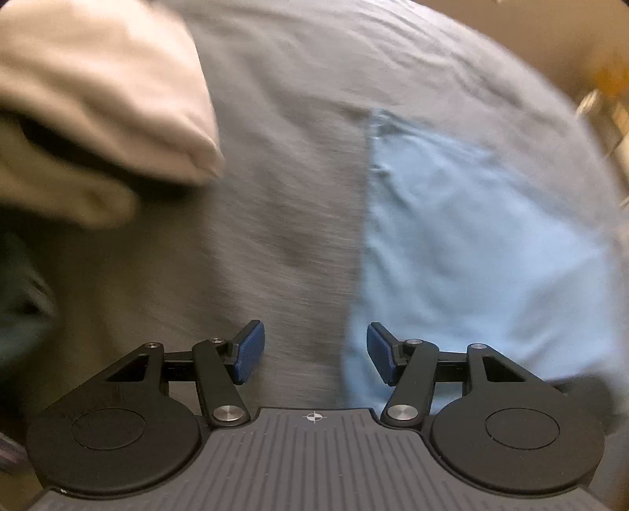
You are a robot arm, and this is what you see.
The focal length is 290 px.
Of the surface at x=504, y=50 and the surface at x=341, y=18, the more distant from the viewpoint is the surface at x=504, y=50.
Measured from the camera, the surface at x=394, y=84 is 11.8 in away.
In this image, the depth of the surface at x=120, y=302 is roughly 6.0 in.
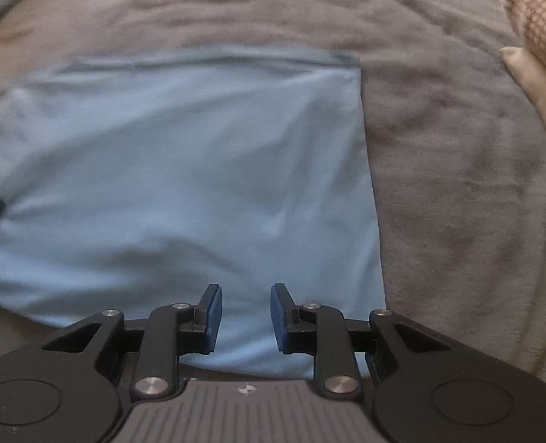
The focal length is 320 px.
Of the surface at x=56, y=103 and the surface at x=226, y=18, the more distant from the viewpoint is the surface at x=226, y=18.
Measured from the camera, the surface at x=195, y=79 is 11.1 in away.
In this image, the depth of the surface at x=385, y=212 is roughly 8.5 in.
